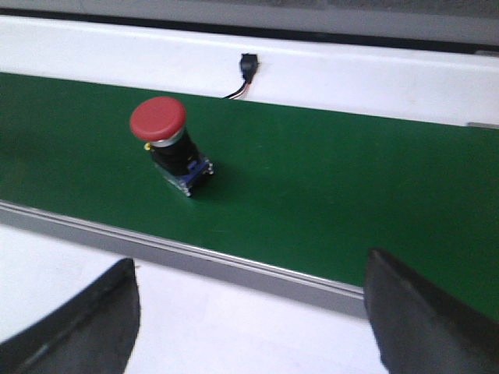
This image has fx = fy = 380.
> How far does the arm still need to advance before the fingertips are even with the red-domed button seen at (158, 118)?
13.7 cm
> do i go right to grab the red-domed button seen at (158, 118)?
No
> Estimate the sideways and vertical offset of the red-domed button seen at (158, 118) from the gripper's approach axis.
5.9 cm to the left and 2.2 cm up
